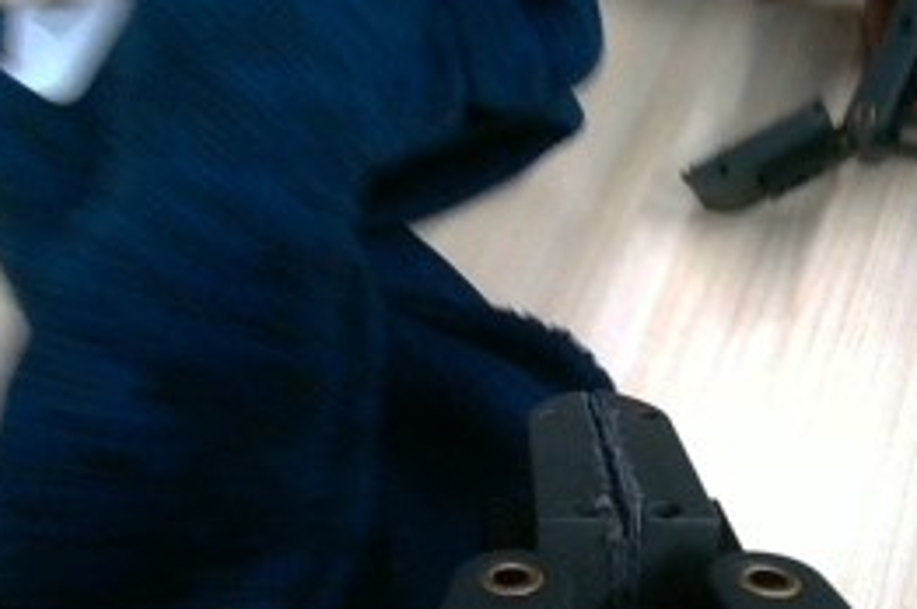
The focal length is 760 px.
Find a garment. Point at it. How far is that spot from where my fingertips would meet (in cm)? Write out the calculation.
Where the fingertips would meet: at (589, 460), depth ≈ 11.4 cm
Garment: at (218, 393), depth ≈ 16.3 cm
Forward = object depth − fingertip depth = 16.3 − 11.4 = 4.9 cm
Right of the fingertips ≈ -7.5 cm
Down from the fingertips ≈ -1.1 cm
Total distance = √(forward² + right² + down²) = √(4.9² + (-7.5)² + (-1.1)²) = 9.0 cm
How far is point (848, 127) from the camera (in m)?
0.194
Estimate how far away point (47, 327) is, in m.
0.164
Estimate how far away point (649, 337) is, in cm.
21.0
